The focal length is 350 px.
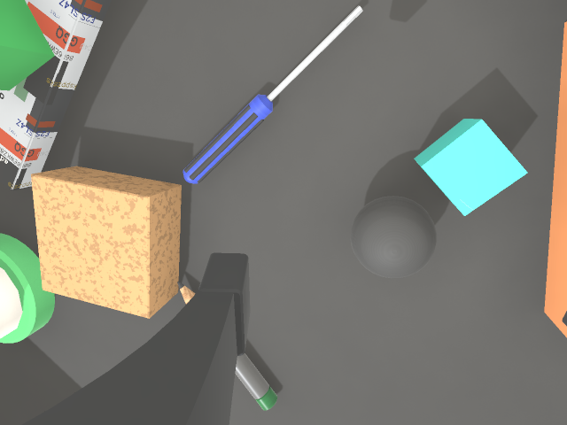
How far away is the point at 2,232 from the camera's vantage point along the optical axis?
0.277m

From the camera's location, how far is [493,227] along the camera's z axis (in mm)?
189

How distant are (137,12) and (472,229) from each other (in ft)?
0.750

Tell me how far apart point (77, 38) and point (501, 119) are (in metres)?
0.238

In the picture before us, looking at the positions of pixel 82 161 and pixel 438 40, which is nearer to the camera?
pixel 438 40

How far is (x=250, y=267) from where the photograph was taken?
0.231 m

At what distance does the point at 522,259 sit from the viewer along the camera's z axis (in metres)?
0.190

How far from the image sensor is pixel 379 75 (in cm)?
18.3

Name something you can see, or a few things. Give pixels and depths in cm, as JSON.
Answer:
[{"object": "screwdriver", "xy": [251, 116], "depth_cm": 19.2}, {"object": "marker", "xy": [245, 370], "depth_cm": 24.0}, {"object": "box", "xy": [108, 237], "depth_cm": 20.7}, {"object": "cube", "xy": [469, 165], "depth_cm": 15.5}]

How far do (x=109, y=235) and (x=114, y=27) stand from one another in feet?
0.410

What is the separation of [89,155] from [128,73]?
0.210 ft

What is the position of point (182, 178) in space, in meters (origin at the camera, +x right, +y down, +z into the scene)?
(-0.065, -0.022, 0.226)

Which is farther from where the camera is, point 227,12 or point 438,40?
point 227,12

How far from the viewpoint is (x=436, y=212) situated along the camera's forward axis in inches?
7.64

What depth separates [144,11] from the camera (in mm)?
203

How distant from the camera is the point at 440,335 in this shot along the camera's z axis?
8.35 inches

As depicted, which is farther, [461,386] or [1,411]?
[1,411]

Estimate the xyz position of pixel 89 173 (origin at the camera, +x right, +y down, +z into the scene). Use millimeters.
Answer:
(-127, -26, 228)
